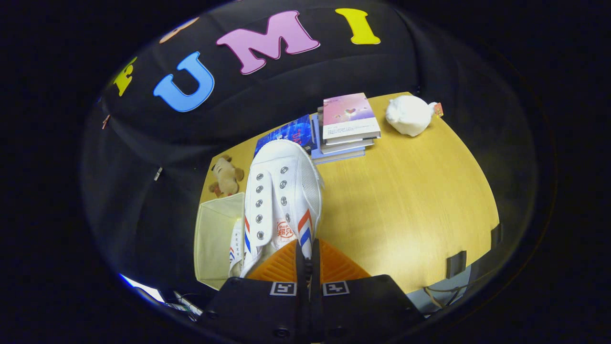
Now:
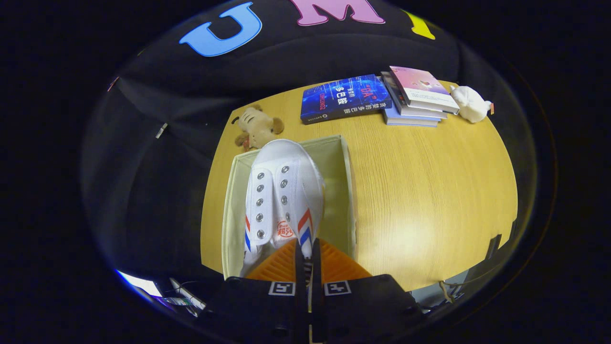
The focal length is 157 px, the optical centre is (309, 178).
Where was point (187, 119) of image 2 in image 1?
[177, 164]
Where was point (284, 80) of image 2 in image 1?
[245, 128]
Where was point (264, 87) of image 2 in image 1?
[232, 136]
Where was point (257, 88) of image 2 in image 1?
[227, 137]
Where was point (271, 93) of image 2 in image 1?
[239, 140]
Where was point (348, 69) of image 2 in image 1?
[295, 110]
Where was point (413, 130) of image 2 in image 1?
[338, 164]
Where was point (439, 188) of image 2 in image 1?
[359, 215]
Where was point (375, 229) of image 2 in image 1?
hidden
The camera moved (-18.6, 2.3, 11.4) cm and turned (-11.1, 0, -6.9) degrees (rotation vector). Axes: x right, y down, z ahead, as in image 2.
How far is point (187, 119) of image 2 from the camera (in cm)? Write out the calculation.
Match in image 1: (177, 164)
Lens distortion: too large to triangulate
Estimated depth ≈ 66.4 cm
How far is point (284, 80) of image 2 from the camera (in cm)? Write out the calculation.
Match in image 1: (245, 128)
Lens distortion: too large to triangulate
Estimated depth ≈ 57.6 cm
